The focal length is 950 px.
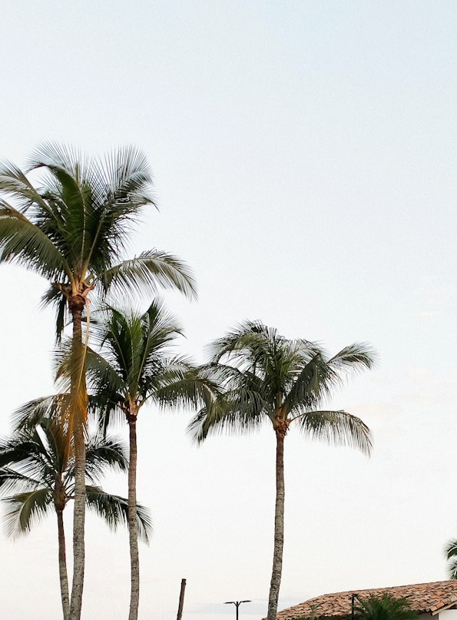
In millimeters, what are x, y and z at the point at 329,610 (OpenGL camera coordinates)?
(4222, -12638, -39133)

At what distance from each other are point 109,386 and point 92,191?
24.4ft

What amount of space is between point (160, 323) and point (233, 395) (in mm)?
3466

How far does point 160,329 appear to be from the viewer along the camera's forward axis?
2759cm

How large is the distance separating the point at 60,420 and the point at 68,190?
4.92 m

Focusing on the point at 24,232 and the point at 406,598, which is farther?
the point at 406,598

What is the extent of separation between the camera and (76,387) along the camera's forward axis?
1957cm

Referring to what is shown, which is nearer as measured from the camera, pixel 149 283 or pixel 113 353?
pixel 149 283

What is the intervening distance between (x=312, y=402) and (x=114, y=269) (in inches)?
398

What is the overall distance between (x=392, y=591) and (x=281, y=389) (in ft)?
53.1

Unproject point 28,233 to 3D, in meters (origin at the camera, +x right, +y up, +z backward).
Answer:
(-4.17, 1.57, -20.31)

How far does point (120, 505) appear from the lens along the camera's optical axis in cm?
3136

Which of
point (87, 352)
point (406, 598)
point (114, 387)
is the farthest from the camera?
point (406, 598)

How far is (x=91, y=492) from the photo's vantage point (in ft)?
101

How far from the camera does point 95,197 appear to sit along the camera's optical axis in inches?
843

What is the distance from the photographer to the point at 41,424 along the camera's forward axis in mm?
29978

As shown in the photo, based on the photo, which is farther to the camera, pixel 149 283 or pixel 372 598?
pixel 372 598

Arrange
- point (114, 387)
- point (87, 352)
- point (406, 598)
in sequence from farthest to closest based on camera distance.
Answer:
point (406, 598) → point (114, 387) → point (87, 352)

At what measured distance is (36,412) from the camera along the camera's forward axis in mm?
28208

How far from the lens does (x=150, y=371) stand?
2789 centimetres

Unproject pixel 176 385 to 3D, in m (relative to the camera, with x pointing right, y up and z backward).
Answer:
(-1.53, -2.22, -27.95)

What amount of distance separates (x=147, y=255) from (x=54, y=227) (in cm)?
228

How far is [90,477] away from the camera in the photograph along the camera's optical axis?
31636mm
